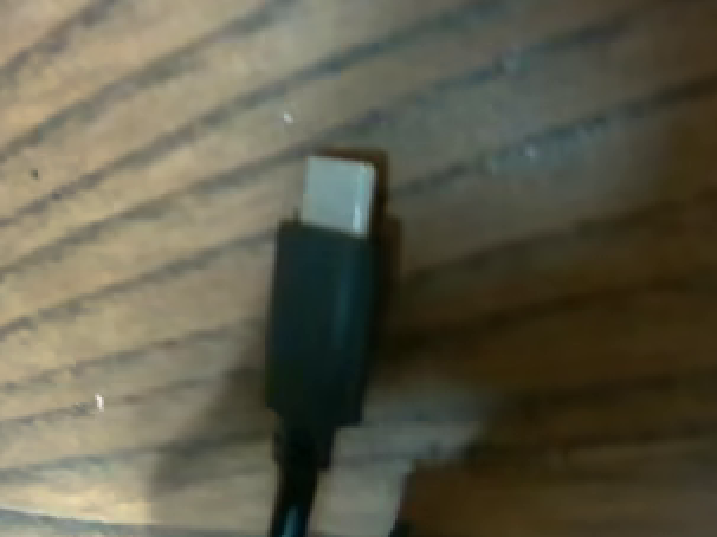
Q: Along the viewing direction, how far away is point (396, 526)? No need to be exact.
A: Roughly 94 mm.
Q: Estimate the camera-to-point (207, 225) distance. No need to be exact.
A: 90 mm from the camera.
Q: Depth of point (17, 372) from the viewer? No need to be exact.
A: The depth is 109 mm.
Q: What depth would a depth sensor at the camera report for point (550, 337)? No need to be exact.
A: It's about 80 mm away.
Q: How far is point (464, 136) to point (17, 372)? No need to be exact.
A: Around 74 mm.
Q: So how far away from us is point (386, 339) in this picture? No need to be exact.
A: The camera is 87 mm from point (386, 339).
